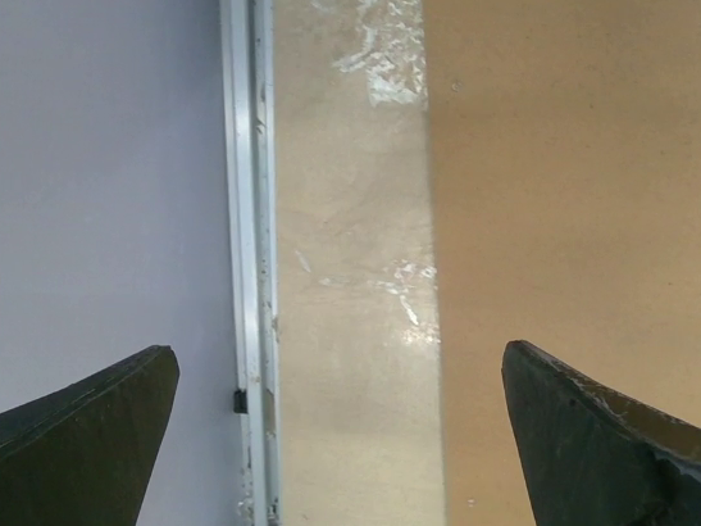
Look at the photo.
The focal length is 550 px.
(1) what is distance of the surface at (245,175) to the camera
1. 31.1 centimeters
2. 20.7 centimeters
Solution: 1.
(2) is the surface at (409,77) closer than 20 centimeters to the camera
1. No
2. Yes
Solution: 1.
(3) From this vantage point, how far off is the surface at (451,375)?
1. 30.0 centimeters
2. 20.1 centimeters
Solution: 1.
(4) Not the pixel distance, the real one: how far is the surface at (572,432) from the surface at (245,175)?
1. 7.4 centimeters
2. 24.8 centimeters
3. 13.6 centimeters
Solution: 2.
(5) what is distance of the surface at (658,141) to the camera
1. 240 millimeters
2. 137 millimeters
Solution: 1.
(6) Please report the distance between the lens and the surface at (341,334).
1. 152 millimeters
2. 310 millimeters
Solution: 2.
